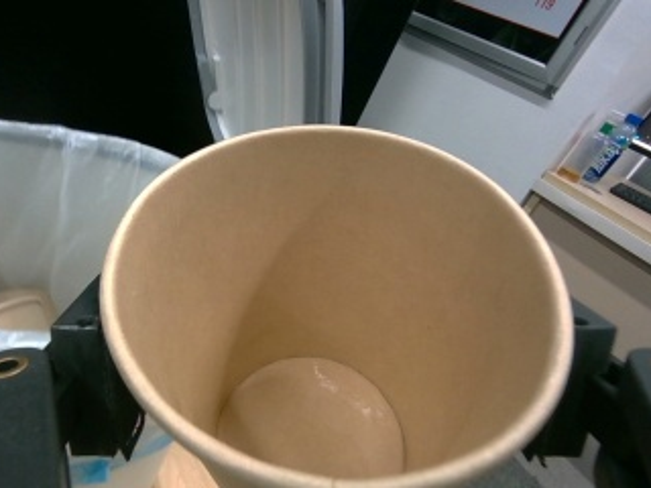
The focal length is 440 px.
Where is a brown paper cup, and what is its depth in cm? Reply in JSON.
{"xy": [340, 306], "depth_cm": 14.0}
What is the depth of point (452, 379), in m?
0.10
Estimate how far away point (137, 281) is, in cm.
7.8
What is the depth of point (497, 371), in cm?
7.8
